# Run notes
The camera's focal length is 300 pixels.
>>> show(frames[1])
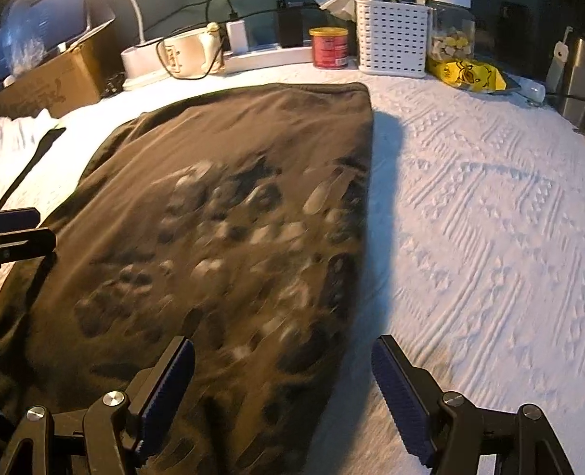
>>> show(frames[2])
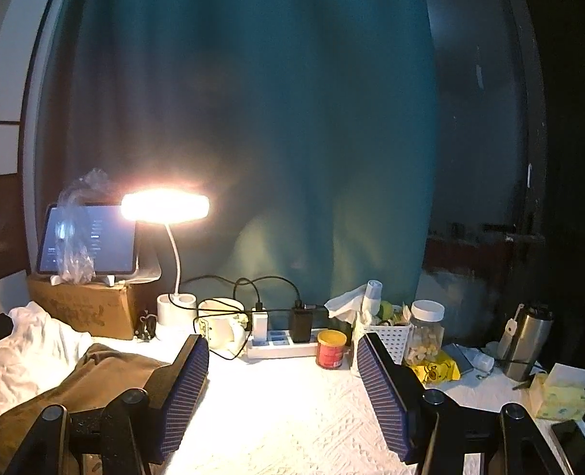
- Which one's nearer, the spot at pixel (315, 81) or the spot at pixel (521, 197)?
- The spot at pixel (315, 81)
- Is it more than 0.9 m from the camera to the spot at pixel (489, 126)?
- No
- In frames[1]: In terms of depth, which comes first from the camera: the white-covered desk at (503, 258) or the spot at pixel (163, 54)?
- The white-covered desk at (503, 258)
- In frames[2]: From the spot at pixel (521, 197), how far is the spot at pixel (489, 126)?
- 0.171 m
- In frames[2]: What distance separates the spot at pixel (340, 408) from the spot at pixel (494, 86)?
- 0.731 m
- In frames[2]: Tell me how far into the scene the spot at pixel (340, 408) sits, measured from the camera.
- 0.422 m
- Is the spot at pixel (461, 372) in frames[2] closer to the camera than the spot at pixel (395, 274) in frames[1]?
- No
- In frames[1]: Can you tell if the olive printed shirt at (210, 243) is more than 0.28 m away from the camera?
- No
